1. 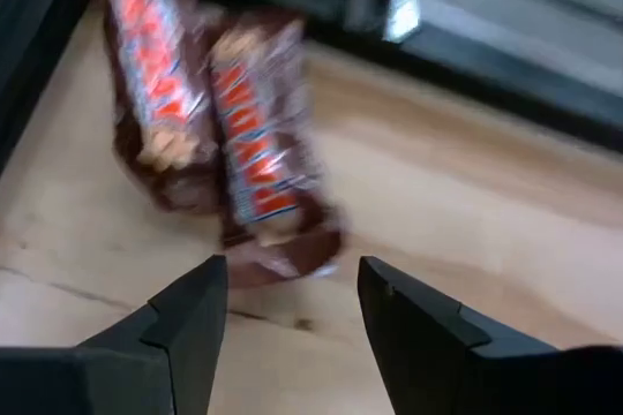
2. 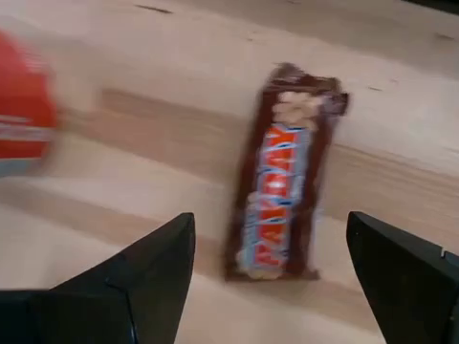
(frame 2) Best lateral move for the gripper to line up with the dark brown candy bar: right.
